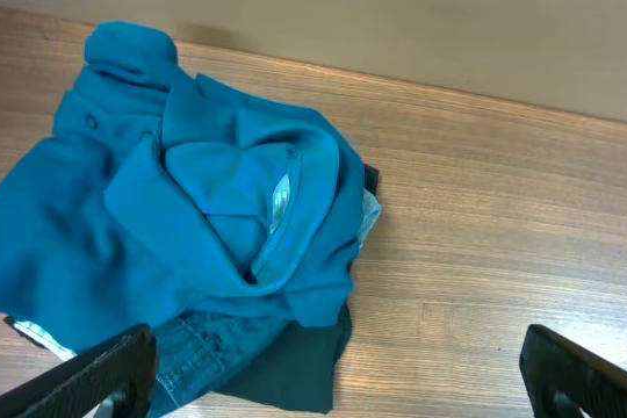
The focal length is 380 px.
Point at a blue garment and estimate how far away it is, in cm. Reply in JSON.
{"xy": [123, 238], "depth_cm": 28.2}
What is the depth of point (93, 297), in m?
0.267
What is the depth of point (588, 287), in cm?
46.4
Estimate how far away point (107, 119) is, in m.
0.301
